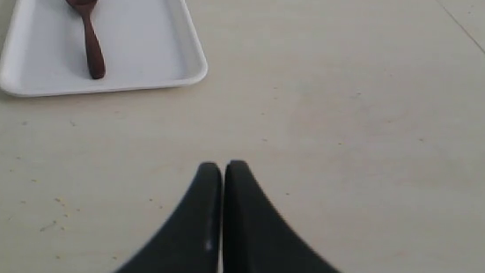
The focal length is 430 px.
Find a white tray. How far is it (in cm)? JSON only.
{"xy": [144, 29], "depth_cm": 50.6}
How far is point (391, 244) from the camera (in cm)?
31.2
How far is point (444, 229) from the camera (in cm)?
32.7
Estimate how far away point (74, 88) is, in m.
0.396
